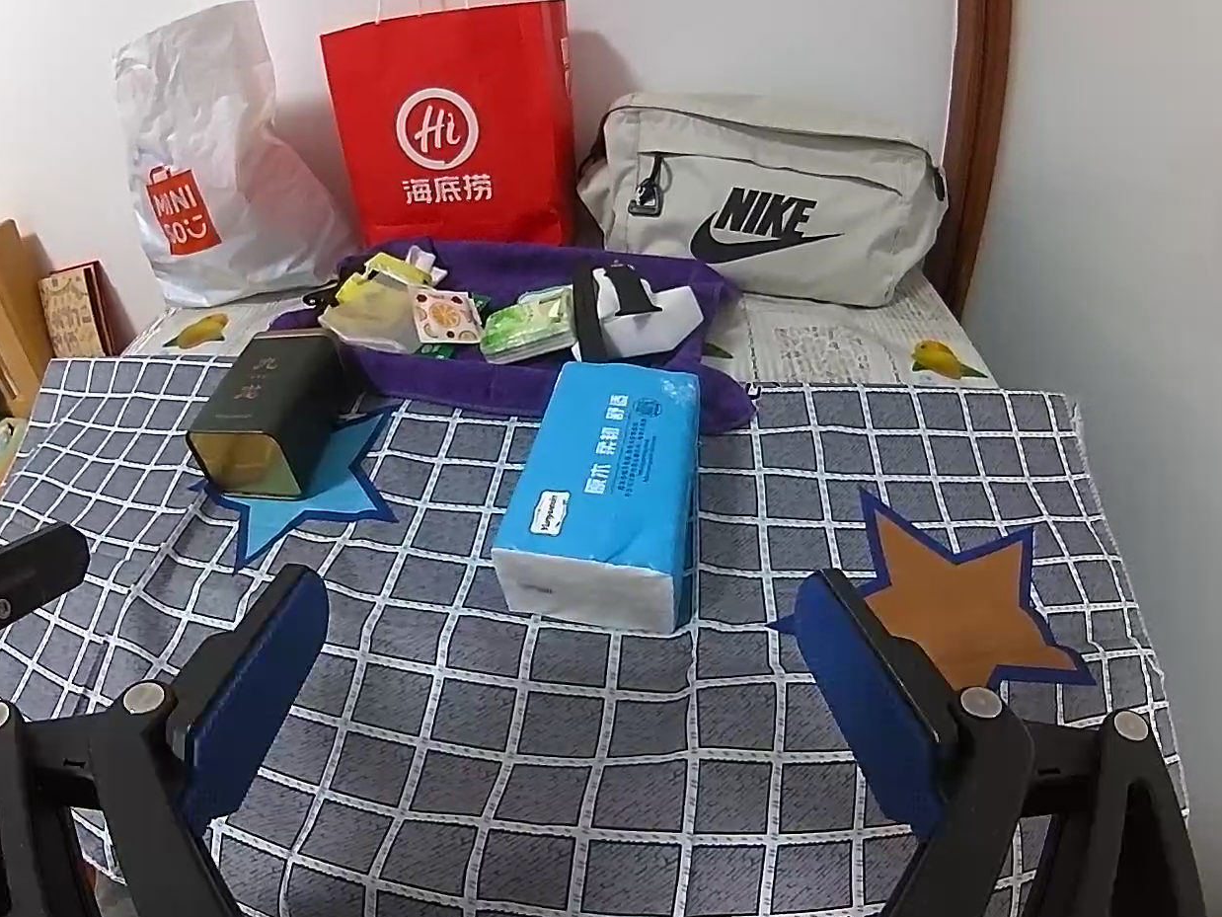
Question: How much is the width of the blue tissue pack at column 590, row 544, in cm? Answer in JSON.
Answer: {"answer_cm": 9.1}

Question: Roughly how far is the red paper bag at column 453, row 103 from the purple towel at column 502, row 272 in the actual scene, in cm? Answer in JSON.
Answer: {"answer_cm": 17.8}

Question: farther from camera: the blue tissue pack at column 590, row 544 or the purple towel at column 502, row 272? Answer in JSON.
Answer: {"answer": "purple towel"}

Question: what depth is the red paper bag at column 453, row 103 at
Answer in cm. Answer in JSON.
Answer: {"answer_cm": 52.8}

